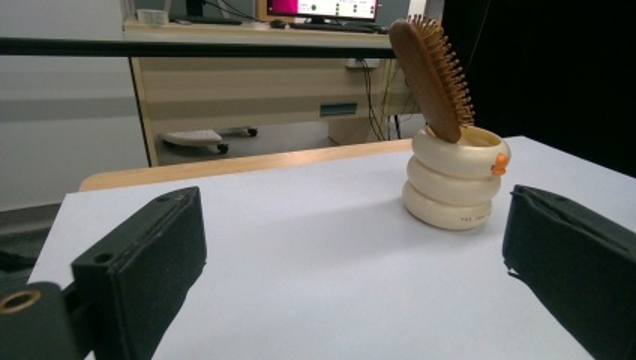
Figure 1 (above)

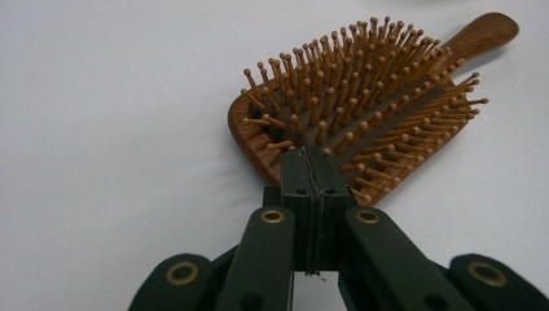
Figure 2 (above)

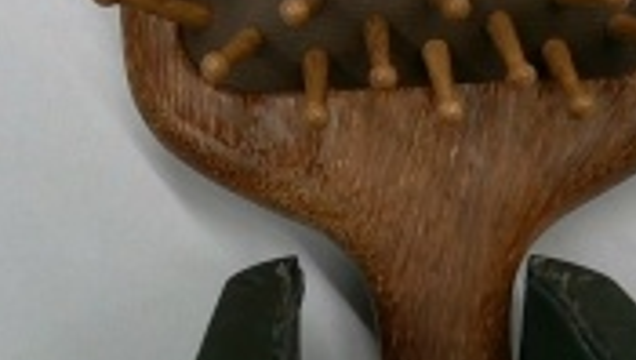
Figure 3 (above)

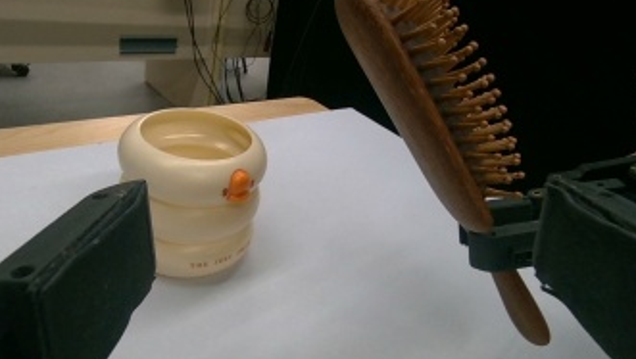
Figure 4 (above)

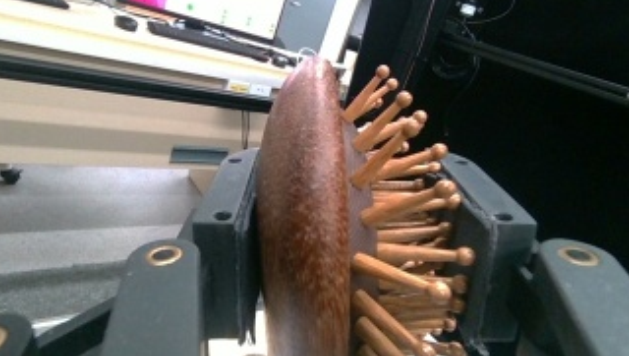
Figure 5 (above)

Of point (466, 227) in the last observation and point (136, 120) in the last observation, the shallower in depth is point (466, 227) in the last observation.
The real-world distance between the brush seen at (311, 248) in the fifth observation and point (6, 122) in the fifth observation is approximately 136cm.
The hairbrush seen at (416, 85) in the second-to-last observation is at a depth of 16cm.
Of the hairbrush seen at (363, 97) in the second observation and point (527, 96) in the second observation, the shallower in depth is the hairbrush seen at (363, 97) in the second observation.
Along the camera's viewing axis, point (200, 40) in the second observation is 19cm out.
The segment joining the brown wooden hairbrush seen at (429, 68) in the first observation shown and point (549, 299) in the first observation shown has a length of 25cm.
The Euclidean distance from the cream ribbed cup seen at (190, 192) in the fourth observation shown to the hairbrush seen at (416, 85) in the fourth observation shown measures 16cm.
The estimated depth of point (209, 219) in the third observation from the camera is 12cm.
